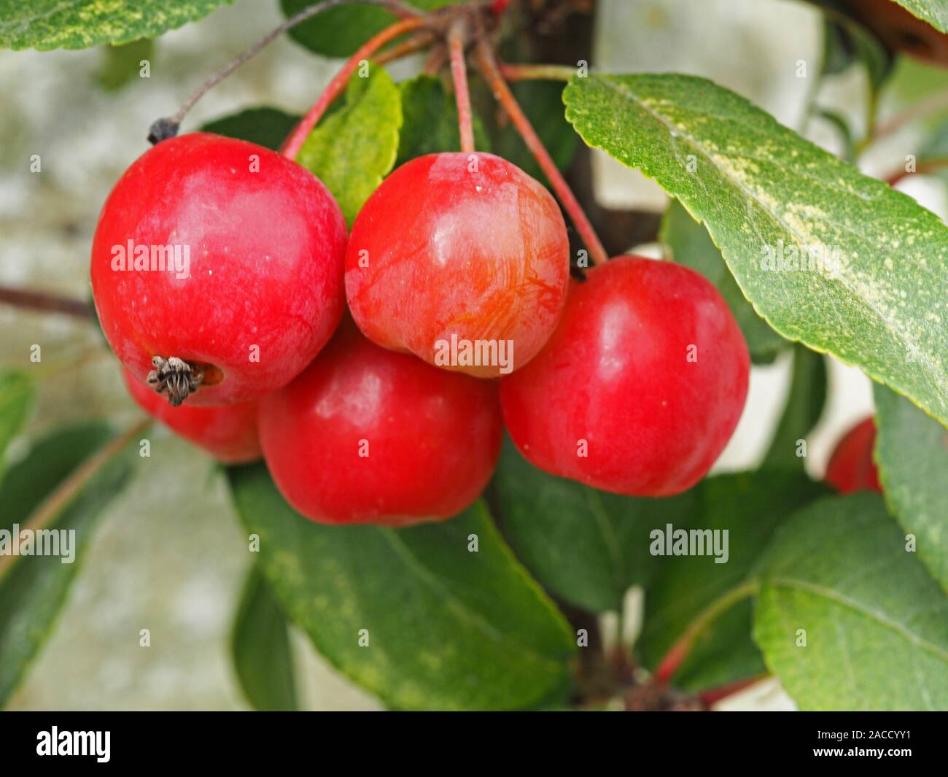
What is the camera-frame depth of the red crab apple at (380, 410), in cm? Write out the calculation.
Edge pixels: (257, 424), (502, 424)
True size across the view ≈ 2.7 cm
Apparent size = 502 − 257 = 245 px
Focal length ≈ 3030 px
Distance = focal length × true size / apparent size = 3030 × 2.7 / 245 = 33.4 cm
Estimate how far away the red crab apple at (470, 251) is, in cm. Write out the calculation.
Edge pixels: (479, 152), (480, 379)
True size across the view ≈ 2.4 cm
Apparent size = √((480 − 479)² + (379 − 152)²) = 227 px
Distance = focal length × true size / apparent size = 3030 × 2.4 / 227 = 32.0 cm
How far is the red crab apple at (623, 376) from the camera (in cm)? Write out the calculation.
Edge pixels: (498, 384), (749, 384)
True size across the view ≈ 2.7 cm
Apparent size = 749 − 498 = 251 px
Distance = focal length × true size / apparent size = 3030 × 2.7 / 251 = 32.6 cm
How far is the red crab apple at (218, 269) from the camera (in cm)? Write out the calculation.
Edge pixels: (204, 132), (204, 406)
True size across the view ≈ 2.9 cm
Apparent size = 406 − 132 = 274 px
Distance = focal length × true size / apparent size = 3030 × 2.9 / 274 = 32.1 cm
